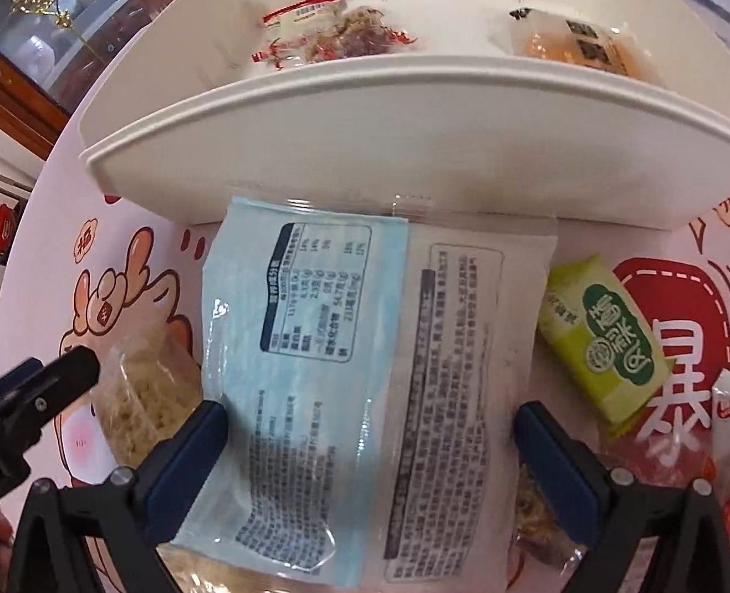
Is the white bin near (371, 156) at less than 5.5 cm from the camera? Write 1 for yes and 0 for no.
0
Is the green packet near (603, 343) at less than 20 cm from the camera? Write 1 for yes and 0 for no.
1
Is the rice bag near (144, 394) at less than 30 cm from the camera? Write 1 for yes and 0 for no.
1
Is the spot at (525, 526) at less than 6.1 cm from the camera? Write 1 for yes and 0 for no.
0
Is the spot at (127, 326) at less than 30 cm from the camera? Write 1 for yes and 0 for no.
1
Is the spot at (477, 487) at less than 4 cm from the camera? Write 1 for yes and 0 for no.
0
